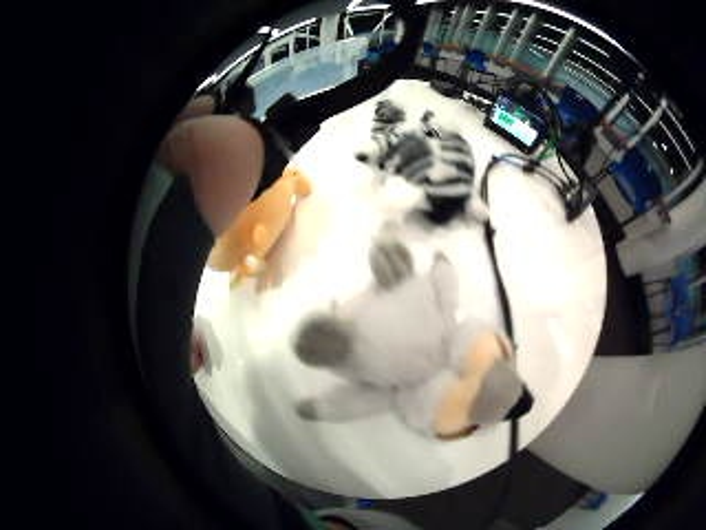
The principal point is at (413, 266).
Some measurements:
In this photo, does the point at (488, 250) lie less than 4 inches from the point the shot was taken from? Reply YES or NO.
NO.
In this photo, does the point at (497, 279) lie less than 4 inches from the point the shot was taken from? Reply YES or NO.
NO.
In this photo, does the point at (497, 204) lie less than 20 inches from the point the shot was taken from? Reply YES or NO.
YES.
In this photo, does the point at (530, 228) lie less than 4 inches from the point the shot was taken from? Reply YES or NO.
NO.
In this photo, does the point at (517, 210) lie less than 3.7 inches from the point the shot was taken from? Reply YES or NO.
NO.
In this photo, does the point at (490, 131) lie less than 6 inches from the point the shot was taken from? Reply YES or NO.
NO.
